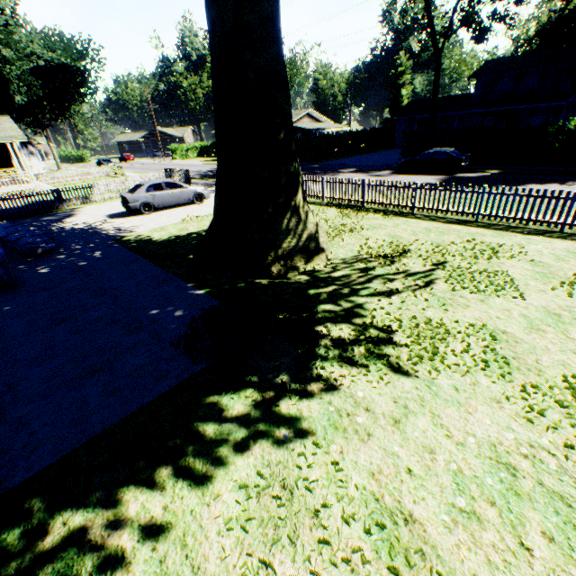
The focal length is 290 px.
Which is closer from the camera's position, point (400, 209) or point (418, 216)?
point (418, 216)

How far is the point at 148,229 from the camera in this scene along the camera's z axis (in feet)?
43.7

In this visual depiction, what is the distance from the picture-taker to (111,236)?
12812 mm

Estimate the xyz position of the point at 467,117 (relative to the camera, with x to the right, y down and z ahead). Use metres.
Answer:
(24.08, -22.87, 38.62)

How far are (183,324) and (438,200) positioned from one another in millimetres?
11188

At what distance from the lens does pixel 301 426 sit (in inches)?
155

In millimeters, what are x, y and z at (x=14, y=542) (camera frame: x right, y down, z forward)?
(-2825, 2629, 2979)

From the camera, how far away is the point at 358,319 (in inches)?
238

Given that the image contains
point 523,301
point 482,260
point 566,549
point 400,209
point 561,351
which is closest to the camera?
point 566,549

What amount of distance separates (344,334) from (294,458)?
2.60m

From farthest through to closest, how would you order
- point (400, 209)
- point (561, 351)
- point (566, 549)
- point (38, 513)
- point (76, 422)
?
point (400, 209) → point (561, 351) → point (76, 422) → point (38, 513) → point (566, 549)

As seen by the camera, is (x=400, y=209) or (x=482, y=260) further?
(x=400, y=209)

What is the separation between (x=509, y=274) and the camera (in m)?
7.31

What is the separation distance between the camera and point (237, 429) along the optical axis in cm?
395

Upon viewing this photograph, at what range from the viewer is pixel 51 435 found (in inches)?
160

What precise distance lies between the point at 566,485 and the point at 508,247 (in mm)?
7634

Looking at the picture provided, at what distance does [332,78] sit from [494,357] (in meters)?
88.6

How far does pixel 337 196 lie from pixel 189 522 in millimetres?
14846

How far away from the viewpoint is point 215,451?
3.70m

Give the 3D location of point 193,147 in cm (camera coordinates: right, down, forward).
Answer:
(-1960, -2907, 5944)

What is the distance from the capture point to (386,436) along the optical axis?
3715mm

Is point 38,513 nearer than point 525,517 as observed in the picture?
No

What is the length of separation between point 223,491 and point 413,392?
2.90 meters
